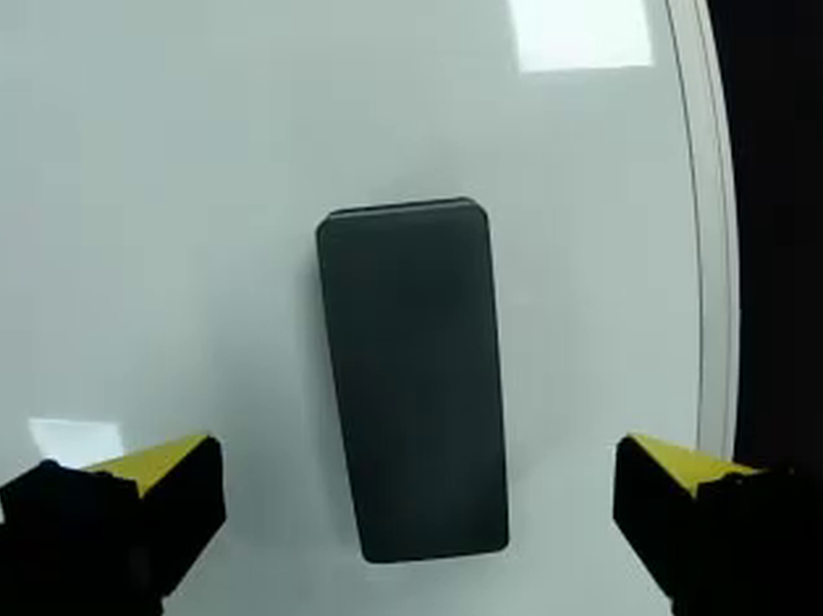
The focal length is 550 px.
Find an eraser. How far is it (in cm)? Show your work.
Pixel: (415, 365)
Endpoints: (334, 389), (498, 374)
Size in pixels = √((498 − 334)² + (389 − 374)²) = 165 px
Physical size ≈ 4.6 cm
Distance from the camera = focal length × physical size / size in pixels = 550 × 4.6 / 165 = 15.3 cm
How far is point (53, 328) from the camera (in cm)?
19.3
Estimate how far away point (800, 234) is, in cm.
18.0
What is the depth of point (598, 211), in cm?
18.1
